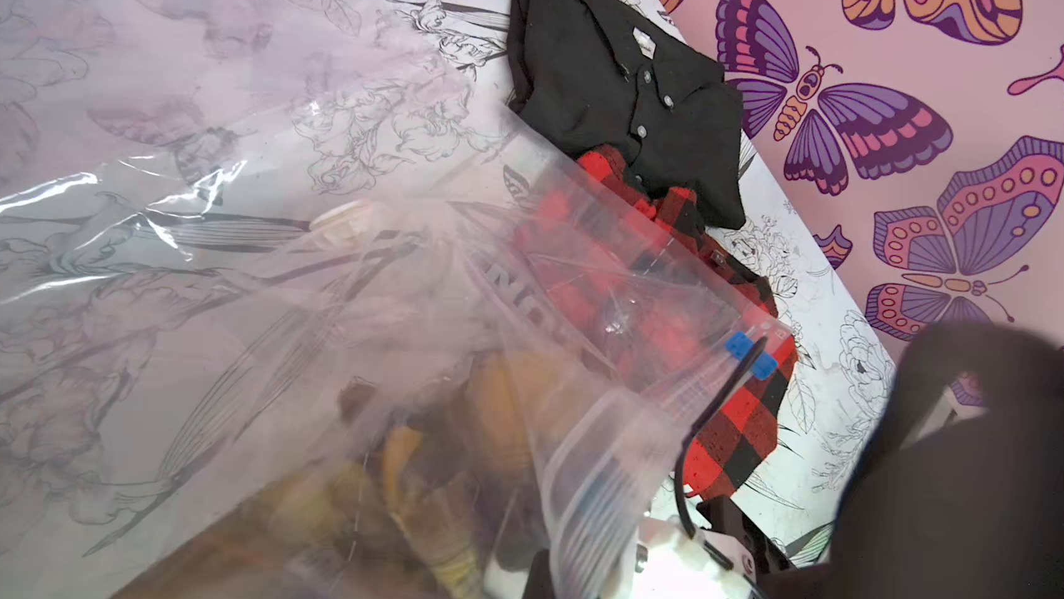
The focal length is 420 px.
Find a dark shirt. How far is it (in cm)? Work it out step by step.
Position in the image: (597, 94)
Endpoints: (510, 21), (737, 171)
Span in the image = √((737 - 510)² + (171 - 21)²) = 272 px
Physical span ≈ 29.9 cm
Distance from the camera = focal length · physical span / span in the image = 420 · 29.9 / 272 = 46.2 cm
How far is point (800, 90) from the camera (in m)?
0.541
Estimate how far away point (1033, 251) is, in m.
0.432
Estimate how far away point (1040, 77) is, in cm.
38.5
